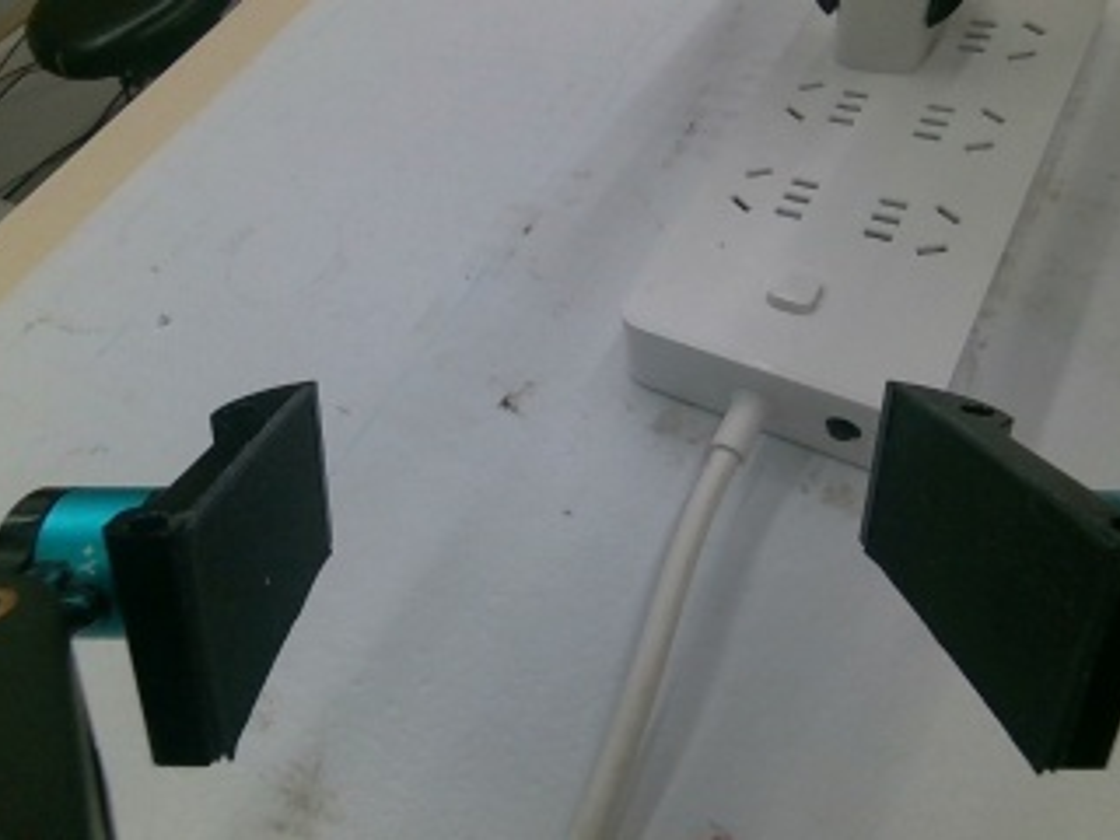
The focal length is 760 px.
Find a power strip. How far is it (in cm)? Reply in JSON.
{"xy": [810, 295], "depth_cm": 19.7}
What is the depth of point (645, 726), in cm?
17.5
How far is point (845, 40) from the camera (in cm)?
24.4
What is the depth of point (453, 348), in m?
0.257
